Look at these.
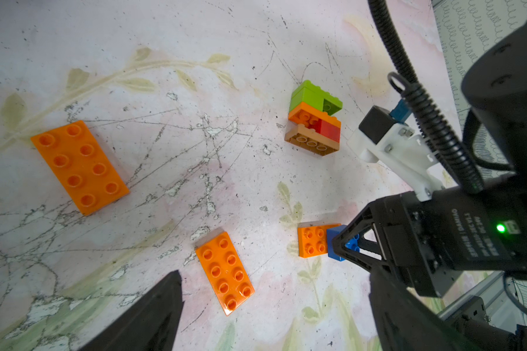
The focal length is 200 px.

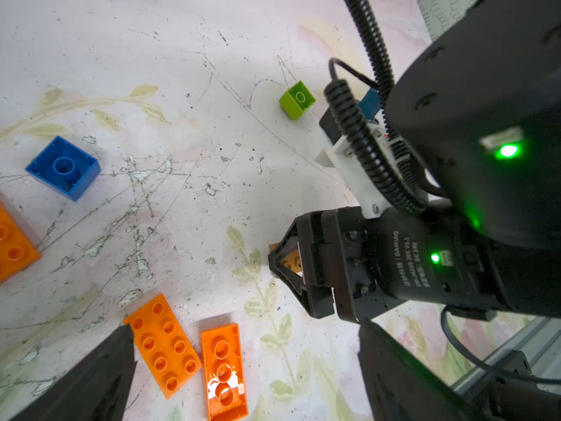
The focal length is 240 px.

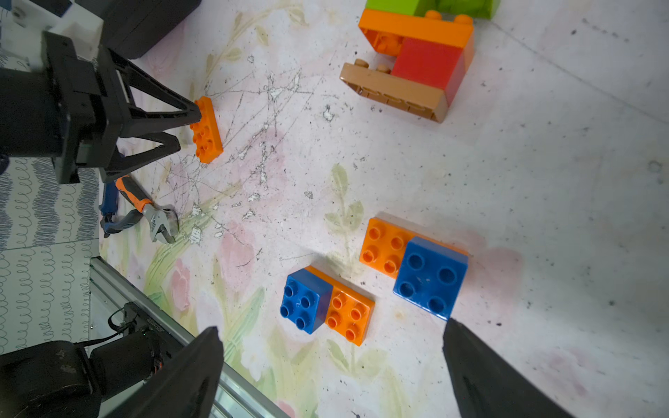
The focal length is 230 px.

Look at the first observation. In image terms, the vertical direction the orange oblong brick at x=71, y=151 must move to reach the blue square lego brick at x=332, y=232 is down.
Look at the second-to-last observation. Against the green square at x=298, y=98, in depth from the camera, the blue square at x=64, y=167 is closer.
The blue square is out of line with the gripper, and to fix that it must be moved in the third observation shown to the left.
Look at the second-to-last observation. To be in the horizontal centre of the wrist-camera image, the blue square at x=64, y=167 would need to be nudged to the right.
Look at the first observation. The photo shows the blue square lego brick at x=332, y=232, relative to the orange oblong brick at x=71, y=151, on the right.
